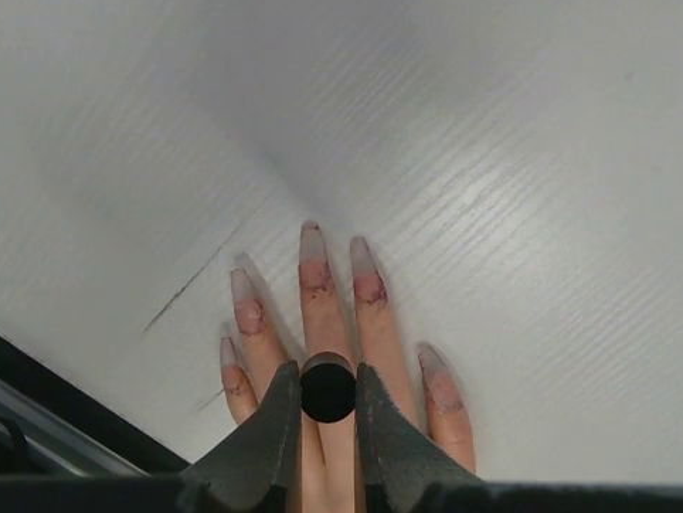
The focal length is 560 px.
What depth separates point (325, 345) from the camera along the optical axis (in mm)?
190

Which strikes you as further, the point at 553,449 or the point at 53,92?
the point at 553,449

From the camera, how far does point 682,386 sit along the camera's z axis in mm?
217

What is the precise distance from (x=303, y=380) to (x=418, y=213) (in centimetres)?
9.0

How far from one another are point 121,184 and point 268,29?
0.071m

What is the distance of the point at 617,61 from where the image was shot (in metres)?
0.170

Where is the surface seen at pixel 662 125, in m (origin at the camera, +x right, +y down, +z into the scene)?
(0.101, -0.041, 0.177)

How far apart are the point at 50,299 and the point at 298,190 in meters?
0.106

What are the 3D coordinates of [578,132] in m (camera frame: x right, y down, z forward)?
(0.075, -0.039, 0.179)

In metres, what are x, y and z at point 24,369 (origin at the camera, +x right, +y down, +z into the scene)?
(-0.131, 0.046, 0.224)

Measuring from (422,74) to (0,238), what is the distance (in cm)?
15.8

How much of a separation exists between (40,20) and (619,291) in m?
0.211

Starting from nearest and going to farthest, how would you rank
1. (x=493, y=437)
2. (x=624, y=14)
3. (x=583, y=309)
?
(x=624, y=14) < (x=583, y=309) < (x=493, y=437)

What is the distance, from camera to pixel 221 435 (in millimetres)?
86

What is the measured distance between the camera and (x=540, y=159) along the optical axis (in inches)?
7.19

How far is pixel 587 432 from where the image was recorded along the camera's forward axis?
229mm

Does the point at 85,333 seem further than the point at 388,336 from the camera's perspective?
Yes

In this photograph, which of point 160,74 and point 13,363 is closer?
point 160,74

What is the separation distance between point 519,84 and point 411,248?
6.2 centimetres

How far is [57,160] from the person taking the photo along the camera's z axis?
0.187 m

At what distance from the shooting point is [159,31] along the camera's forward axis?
0.557 ft

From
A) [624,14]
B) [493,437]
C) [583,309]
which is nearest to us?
[624,14]

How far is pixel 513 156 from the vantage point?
18.3cm
